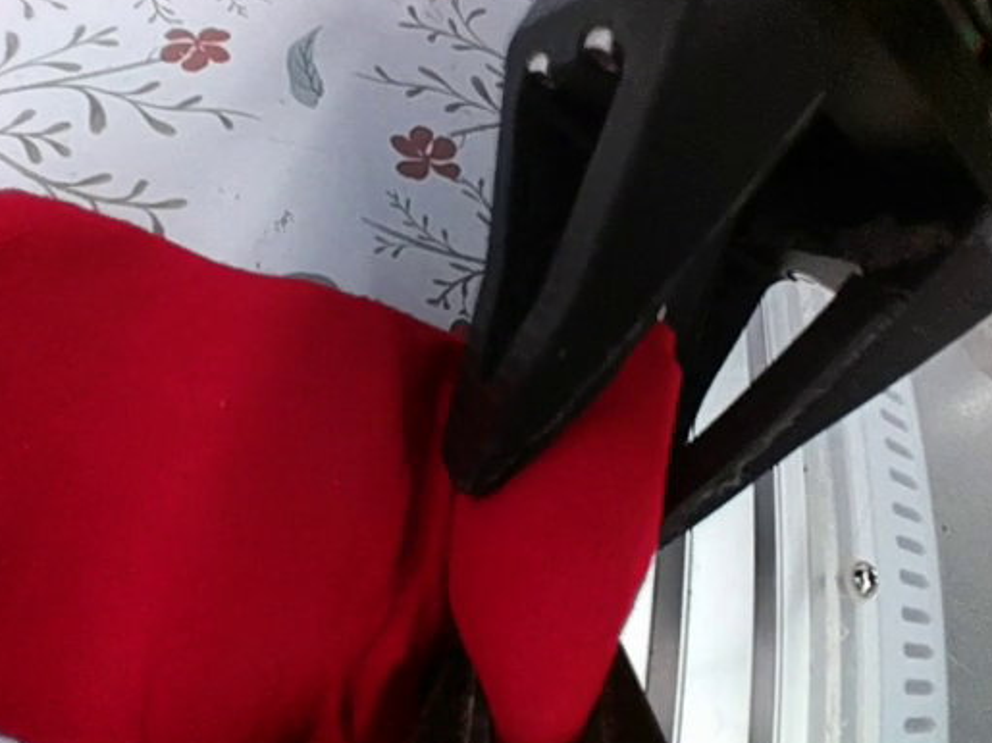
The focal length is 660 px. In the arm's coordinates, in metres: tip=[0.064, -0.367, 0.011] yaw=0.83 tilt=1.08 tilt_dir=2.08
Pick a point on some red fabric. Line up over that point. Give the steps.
Red fabric: at (205, 551)
Where the gripper would land: (513, 665)
Error right in the picture ≈ -0.051 m
Error up in the picture ≈ 0.013 m
Picture right, in the arm's axes = (cos(yaw), sin(yaw)) = (cos(0.83), sin(0.83)) = (0.675, 0.738)
Picture up, in the arm's axes = (-sin(yaw), cos(yaw)) = (-0.738, 0.675)
Move = error right × picture right + error up × picture up = -0.051 × (0.675, 0.738) + 0.013 × (-0.738, 0.675) = (-0.044, -0.029) m
Goal = tip + move = (0.064, -0.367) + (-0.044, -0.029) = (0.020, -0.396) m
Length of the move = √((-0.044)² + (-0.029)²) = 0.053 m
Lined up before the move (within 0.02 m)? 0.053 ≥ 0.02, so no
